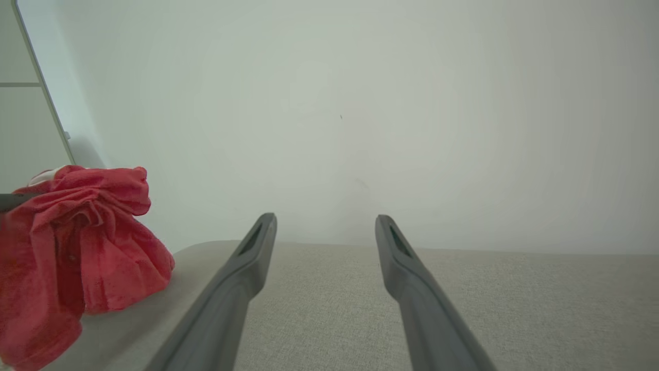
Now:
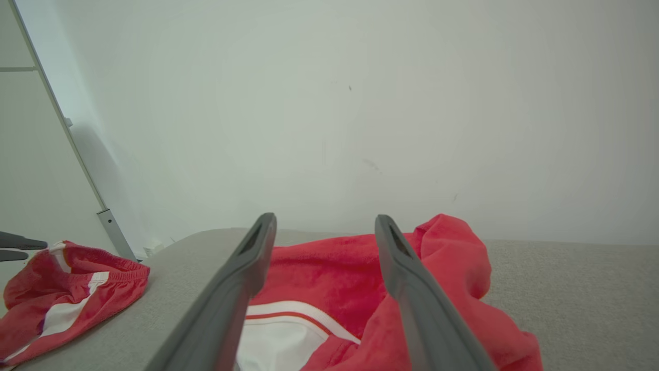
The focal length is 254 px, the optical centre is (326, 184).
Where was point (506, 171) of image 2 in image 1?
[478, 189]
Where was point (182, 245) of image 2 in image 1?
[184, 255]
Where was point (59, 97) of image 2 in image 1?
[59, 111]
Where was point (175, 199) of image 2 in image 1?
[171, 212]
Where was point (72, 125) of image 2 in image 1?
[70, 139]
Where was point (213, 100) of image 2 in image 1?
[215, 120]
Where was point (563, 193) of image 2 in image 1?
[527, 208]
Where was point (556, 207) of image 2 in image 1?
[522, 221]
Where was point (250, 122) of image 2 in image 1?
[249, 141]
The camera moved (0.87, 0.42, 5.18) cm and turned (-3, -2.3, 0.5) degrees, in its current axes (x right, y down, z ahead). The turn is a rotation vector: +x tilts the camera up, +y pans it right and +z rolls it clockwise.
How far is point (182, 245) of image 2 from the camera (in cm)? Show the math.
Same point in image 1: (184, 255)
Lens distortion: small
Without the rotation = (184, 255) rotated by (3, 2.3, -0.5) degrees = (199, 241)
Parallax in x = 199 − 182 = 17 px
Pixels from centre = 199 − 326 = -127 px
Depth = (focal length × move right − pixels from centre × move ahead) / parallax = (254 × 0.87 − (-127) × 5.18) / 17 = (220.98 − (-657.86)) / 17 = 878.84 / 17 = 51.7 cm
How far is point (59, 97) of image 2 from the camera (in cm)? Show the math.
Same point in image 1: (59, 111)
Lens distortion: too large to triangulate
Depth by eye ≈ 95.1 cm
